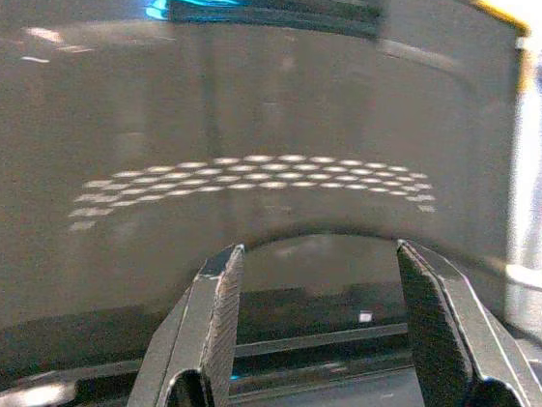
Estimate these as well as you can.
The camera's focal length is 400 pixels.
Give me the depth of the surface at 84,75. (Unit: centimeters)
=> Approx. 24.6 cm.
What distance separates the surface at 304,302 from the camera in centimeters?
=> Approx. 32.5 cm.
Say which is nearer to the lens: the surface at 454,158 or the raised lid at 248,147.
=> The raised lid at 248,147.
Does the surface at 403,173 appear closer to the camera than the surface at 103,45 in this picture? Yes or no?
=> No.
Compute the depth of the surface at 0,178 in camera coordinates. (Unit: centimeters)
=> Approx. 23.9 cm.
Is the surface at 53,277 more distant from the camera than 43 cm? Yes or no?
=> No.
